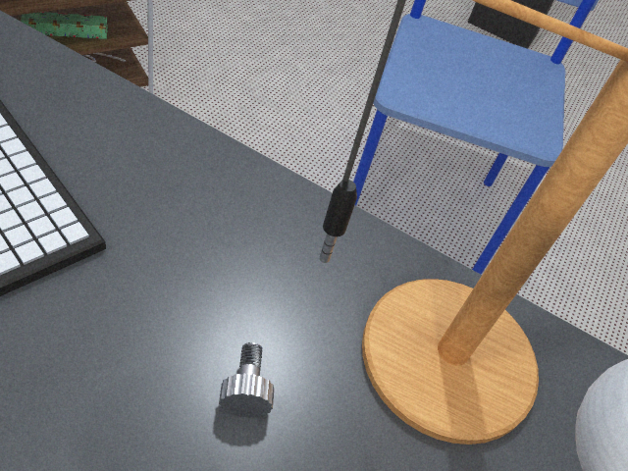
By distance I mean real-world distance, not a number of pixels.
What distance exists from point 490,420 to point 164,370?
25.0 cm

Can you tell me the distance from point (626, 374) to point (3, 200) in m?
0.487

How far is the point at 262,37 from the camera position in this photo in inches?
91.33

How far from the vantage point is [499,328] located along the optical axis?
561 mm

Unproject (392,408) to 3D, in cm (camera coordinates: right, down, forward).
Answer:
(6.0, 13.2, 50.4)

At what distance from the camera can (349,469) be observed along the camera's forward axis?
47.4 cm

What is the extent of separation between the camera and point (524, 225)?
409mm

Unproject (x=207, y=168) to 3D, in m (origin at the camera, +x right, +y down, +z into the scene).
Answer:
(-0.102, -0.065, 0.636)

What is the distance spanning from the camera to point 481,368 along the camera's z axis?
0.532 metres

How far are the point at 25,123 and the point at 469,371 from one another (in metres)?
0.465

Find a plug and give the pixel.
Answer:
(338, 216)

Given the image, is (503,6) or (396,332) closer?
(503,6)

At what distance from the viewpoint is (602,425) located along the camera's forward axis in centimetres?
23.8

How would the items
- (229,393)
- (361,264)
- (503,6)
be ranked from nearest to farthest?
(503,6), (229,393), (361,264)

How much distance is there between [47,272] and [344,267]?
0.248 metres

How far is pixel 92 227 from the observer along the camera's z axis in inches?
21.65

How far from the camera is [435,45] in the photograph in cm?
164.5

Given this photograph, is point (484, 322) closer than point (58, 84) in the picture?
Yes
